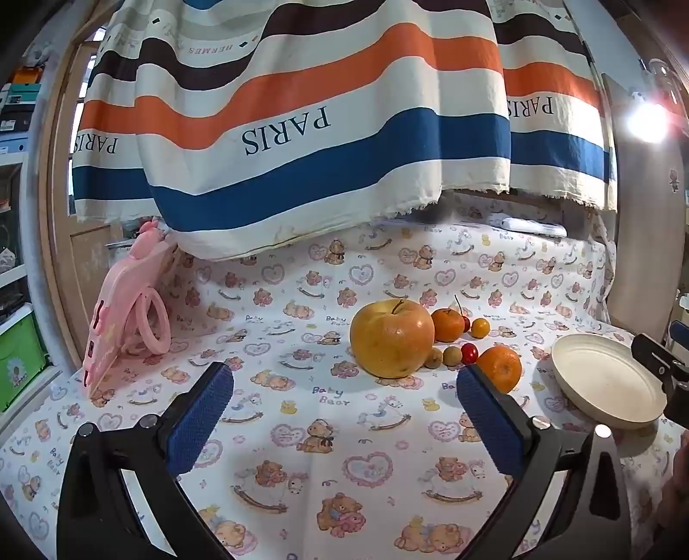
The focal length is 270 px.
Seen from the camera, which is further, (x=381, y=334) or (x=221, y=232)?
(x=221, y=232)

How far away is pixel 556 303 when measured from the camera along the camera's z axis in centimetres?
41.4

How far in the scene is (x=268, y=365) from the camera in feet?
0.940

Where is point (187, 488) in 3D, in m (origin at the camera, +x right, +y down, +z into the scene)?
(-0.112, 0.145, 0.123)

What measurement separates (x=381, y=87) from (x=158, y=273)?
40.9cm

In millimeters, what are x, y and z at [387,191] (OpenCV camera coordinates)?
(52, -111, 288)

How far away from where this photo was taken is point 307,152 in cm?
31.4

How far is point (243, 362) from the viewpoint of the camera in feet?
0.948

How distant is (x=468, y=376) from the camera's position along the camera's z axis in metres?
0.094

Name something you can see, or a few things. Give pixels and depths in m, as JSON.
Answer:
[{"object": "big yellow apple", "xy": [392, 338], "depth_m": 0.241}, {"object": "bear-print cloth", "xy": [301, 430], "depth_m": 0.196}, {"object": "small yellow fruit", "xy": [480, 327], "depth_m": 0.327}, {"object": "pink toy", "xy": [125, 327], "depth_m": 0.255}]

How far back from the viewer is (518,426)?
0.186 feet

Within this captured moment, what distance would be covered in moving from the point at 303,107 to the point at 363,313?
28.5 cm

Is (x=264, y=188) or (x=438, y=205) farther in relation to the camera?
(x=438, y=205)

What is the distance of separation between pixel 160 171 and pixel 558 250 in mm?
664

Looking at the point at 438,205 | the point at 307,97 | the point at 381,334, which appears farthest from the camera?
the point at 438,205

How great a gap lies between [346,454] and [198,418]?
0.138m

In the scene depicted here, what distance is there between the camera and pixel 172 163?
11.28 inches

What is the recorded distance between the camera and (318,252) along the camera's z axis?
38.2 cm
